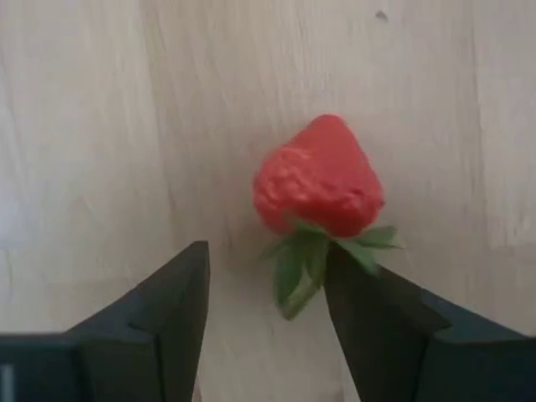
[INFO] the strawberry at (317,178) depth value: 4 in
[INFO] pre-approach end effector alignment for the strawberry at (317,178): Right by 0 in, then up by 1 in
